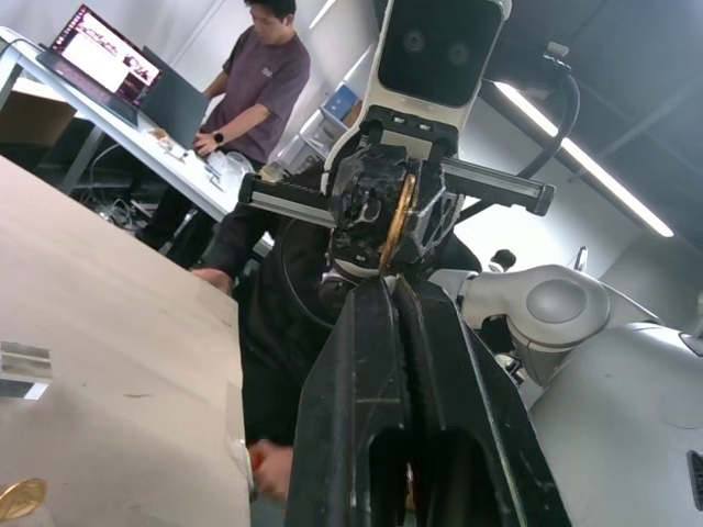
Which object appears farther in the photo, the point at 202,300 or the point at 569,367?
the point at 202,300

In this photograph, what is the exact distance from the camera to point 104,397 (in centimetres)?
31.2

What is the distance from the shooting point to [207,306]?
574 mm

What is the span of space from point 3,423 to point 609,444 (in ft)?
1.07

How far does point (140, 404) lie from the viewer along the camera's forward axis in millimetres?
332

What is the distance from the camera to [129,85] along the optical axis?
147.1 centimetres

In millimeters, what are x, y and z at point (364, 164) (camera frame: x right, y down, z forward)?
(3, -25, 116)

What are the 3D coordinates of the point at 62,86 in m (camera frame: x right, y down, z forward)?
(-0.832, -0.490, 1.229)

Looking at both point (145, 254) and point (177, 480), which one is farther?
point (145, 254)

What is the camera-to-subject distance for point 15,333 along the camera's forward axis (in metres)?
0.30

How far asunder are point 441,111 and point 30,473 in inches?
10.82

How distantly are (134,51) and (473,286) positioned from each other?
1.55 m

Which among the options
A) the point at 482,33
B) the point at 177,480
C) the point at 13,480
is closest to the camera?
the point at 482,33

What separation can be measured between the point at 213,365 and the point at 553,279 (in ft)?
1.11

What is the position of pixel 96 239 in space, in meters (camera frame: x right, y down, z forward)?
(-0.307, -0.022, 0.514)

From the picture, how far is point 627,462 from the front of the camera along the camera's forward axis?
0.654 ft

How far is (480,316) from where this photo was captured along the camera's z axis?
34.4 centimetres

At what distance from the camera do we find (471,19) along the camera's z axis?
0.14 metres

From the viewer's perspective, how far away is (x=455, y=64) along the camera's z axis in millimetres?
150

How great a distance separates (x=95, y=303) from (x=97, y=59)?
1360mm

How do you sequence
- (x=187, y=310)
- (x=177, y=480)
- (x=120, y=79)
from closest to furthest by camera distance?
1. (x=177, y=480)
2. (x=187, y=310)
3. (x=120, y=79)

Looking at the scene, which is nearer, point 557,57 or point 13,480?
point 557,57

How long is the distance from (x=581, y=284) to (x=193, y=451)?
308mm
